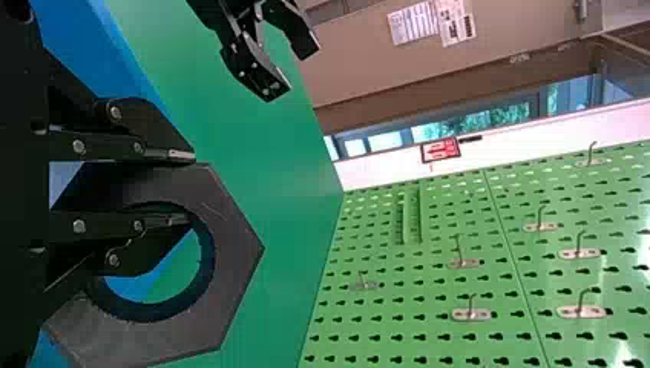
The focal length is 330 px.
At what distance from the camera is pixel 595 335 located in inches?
23.56

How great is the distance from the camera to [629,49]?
5.764 ft

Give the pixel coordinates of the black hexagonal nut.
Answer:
(233, 253)

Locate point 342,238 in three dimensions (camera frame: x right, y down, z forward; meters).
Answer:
(0.051, 0.165, 1.067)

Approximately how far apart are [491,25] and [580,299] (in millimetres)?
2012

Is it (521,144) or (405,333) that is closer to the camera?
(405,333)

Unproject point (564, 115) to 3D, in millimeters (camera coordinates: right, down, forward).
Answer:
(1032, -309, 1419)

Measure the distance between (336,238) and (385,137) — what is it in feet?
9.735

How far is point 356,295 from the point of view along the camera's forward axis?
85.7cm

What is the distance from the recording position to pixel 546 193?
0.929 metres

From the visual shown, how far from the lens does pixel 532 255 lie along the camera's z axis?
0.780 meters

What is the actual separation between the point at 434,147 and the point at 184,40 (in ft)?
4.000

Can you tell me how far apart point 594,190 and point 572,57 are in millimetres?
1732

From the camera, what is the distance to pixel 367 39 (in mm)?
2280

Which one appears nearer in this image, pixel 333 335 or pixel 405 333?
pixel 405 333

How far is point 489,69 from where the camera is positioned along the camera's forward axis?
2.236 m

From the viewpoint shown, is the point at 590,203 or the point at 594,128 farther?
the point at 594,128

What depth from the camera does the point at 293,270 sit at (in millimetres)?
801
